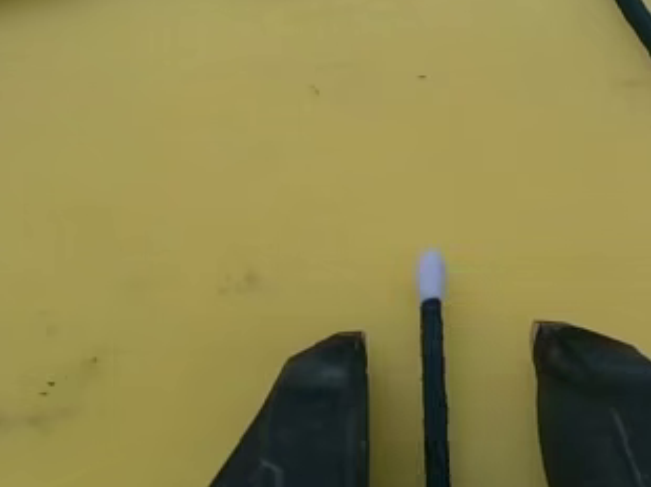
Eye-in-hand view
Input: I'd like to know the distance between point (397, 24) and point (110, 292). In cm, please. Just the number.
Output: 7.6
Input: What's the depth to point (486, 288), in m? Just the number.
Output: 0.111
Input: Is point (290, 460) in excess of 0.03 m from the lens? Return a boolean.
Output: true
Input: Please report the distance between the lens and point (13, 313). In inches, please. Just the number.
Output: 4.2
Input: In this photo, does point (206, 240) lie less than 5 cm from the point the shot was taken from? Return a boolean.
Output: false
